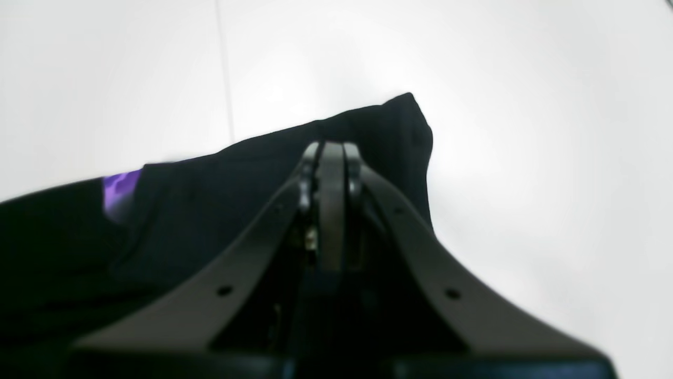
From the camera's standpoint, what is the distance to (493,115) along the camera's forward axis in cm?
22.2

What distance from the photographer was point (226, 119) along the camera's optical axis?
24.3 cm

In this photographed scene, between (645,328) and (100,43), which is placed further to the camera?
(100,43)

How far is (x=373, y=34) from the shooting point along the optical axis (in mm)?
243

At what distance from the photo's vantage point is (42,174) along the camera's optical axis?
254 mm

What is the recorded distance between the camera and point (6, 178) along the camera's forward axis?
0.851ft

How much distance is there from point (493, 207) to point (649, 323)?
0.415ft

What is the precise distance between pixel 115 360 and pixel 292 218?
0.051 m

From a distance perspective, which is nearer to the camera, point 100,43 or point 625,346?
point 625,346

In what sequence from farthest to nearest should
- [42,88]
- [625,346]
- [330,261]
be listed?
[42,88]
[625,346]
[330,261]

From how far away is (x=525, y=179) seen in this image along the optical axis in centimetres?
21.3

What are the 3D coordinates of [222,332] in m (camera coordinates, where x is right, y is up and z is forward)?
(-0.019, -0.024, 0.047)

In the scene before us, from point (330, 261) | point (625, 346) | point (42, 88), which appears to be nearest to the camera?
point (330, 261)

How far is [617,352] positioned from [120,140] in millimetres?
413

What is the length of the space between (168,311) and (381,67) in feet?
0.765

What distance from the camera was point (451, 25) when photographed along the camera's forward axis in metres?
0.237

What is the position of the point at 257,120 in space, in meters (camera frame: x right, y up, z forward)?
(-0.066, 0.058, 0.241)

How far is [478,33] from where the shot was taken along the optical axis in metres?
0.234

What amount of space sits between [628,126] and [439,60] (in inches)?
5.82

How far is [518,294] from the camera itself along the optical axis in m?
0.202

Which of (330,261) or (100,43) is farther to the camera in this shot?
(100,43)

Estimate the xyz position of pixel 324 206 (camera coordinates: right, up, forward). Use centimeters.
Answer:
(-0.4, -0.5, 9.6)

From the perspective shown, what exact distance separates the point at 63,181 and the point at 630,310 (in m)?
0.454
